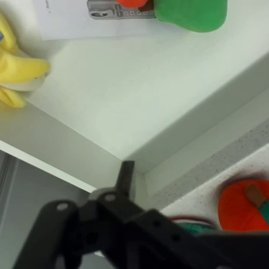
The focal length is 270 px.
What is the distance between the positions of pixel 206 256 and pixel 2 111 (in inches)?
13.48

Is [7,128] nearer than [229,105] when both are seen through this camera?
Yes

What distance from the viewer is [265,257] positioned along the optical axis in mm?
82

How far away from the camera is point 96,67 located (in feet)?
1.208

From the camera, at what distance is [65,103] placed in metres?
0.402

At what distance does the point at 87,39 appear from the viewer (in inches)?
13.54

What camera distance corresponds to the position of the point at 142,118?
429 millimetres

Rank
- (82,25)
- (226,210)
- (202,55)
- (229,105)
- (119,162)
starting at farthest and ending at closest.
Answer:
(119,162) → (229,105) → (202,55) → (82,25) → (226,210)

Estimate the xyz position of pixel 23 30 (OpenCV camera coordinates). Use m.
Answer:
(-0.130, -0.123, 0.334)

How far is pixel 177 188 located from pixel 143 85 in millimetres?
152

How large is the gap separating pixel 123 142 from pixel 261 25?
264 mm

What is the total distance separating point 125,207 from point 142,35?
279 mm

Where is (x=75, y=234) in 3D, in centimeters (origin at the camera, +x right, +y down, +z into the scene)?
(-2.3, 4.0, 11.1)

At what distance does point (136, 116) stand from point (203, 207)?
0.558ft

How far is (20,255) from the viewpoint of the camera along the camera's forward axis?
0.088m

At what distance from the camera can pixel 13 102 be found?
1.202 ft

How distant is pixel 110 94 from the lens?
1.300 ft

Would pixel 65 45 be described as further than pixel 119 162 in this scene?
No

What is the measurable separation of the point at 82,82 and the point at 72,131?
0.085 m

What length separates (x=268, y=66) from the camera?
381 millimetres

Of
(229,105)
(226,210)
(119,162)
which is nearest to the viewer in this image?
(226,210)

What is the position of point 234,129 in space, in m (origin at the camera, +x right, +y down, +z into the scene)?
(0.154, -0.008, 0.412)
